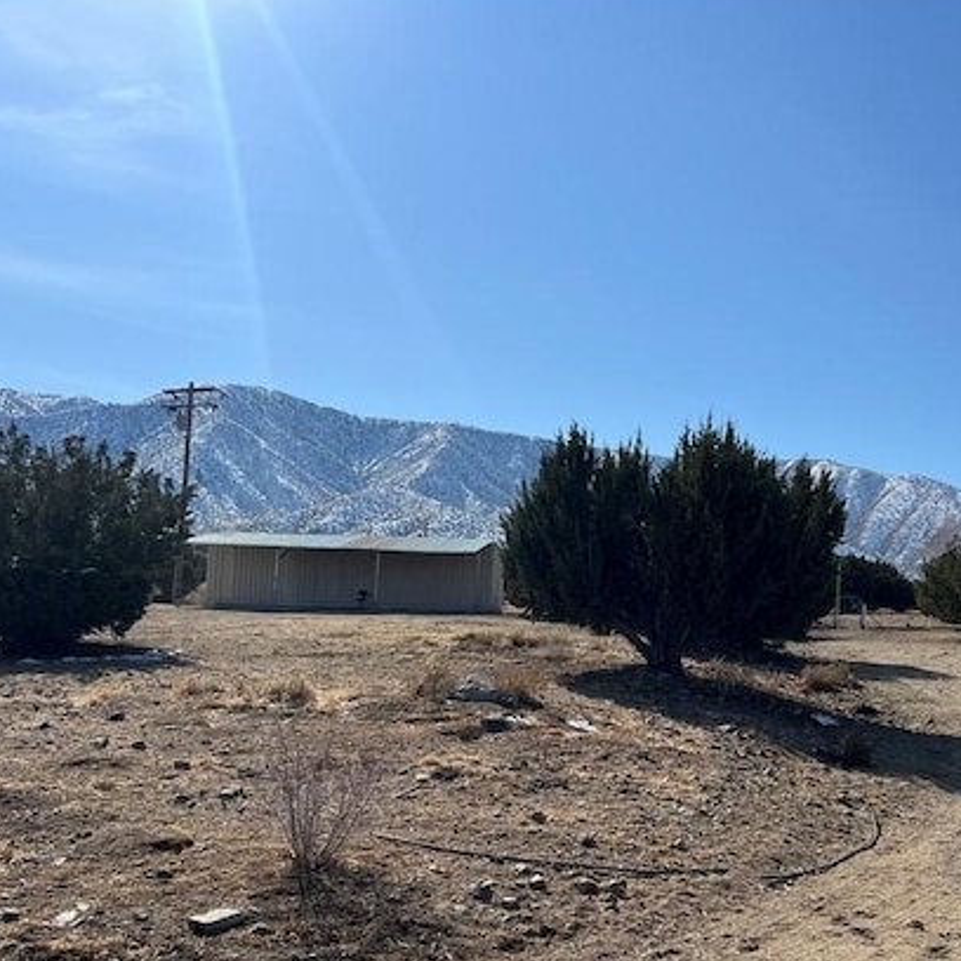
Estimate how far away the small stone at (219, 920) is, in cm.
551.6
